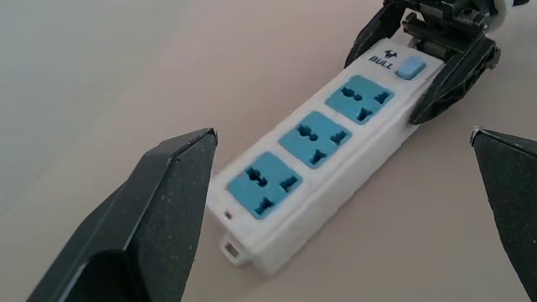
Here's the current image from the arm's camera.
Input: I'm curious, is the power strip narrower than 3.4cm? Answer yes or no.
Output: no
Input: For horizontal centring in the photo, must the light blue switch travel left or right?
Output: left
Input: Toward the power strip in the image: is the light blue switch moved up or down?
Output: down
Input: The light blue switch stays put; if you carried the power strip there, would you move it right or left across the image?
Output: right
